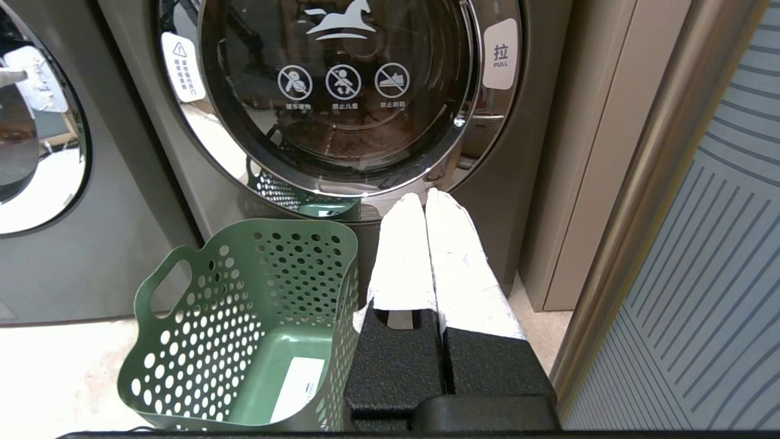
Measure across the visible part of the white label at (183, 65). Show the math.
Actual span ≈ 4.8 cm
Opposite edges: (167, 70), (197, 62)
Apparent span = √((197 - 167)² + (70 - 62)²) = 31 px
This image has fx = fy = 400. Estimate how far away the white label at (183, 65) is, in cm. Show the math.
Distance = focal length × actual span / apparent span = 400 × 4.8 / 31 = 61.9 cm
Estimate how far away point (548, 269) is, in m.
0.850
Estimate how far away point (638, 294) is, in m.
0.350
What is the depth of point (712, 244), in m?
0.272
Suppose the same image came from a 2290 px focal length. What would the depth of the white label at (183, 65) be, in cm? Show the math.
Distance = focal length × actual span / apparent span = 2290 × 4.8 / 31 = 354.6 cm
